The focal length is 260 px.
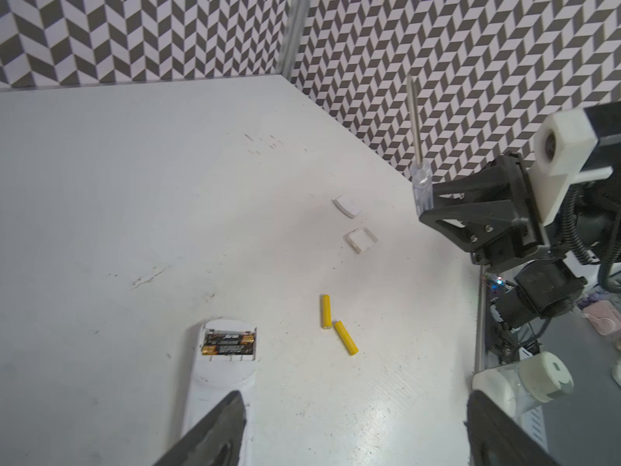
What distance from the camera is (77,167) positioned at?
35.9 cm

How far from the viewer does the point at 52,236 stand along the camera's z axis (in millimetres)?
296

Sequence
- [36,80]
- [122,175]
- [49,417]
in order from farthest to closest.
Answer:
1. [36,80]
2. [122,175]
3. [49,417]

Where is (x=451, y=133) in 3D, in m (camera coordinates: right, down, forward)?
(0.364, -0.237, 0.639)

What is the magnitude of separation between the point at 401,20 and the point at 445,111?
0.700ft

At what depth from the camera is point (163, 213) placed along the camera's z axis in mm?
355

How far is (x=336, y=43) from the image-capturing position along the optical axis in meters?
0.711

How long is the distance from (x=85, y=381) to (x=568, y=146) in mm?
391

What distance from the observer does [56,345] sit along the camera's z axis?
23.9 cm

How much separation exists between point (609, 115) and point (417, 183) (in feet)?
0.423

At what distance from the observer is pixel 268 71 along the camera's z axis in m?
0.754

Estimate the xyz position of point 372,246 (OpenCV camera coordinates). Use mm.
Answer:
(115, 25, 460)

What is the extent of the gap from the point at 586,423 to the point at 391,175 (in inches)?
23.70

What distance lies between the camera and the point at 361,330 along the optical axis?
342 mm

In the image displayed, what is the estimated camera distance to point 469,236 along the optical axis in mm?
246

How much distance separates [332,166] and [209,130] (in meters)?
0.242

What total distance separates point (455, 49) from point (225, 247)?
0.627 m

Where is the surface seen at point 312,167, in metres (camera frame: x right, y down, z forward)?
(0.010, -0.122, 0.552)

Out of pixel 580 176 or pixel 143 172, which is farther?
pixel 143 172

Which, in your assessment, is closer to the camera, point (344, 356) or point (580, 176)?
point (580, 176)

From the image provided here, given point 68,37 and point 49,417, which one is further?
point 68,37

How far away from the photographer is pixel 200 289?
12.09 inches

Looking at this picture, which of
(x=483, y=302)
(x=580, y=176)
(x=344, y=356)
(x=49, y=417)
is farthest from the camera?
(x=483, y=302)
